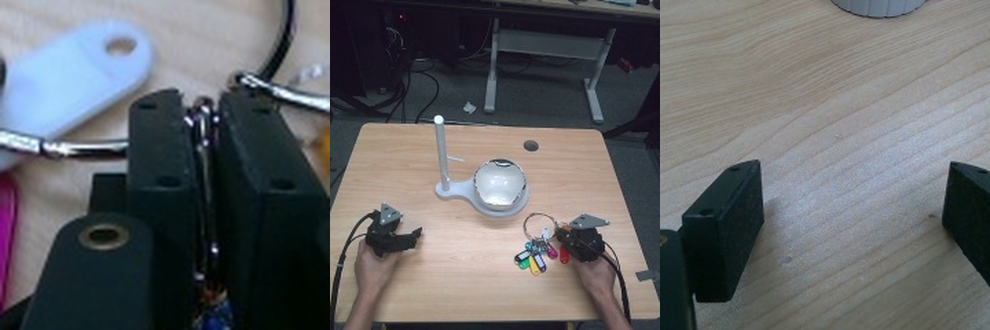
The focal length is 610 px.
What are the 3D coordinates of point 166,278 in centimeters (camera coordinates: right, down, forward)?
(0.0, 1.5, 8.3)

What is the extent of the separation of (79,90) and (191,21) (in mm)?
33

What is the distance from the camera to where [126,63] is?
12.6 centimetres

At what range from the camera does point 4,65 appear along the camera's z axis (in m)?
0.113

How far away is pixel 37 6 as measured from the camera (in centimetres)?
13.4

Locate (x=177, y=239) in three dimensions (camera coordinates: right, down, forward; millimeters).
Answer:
(2, 10, 83)

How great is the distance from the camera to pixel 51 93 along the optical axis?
4.72 inches

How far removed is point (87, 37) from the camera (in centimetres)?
12.8

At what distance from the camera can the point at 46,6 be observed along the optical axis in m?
0.135

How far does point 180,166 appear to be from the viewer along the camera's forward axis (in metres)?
0.087

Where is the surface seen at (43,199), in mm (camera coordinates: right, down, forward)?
(-23, 7, 117)

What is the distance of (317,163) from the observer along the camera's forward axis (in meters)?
0.119

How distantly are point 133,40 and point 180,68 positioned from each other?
0.039ft

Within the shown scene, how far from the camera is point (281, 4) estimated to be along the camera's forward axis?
140 mm
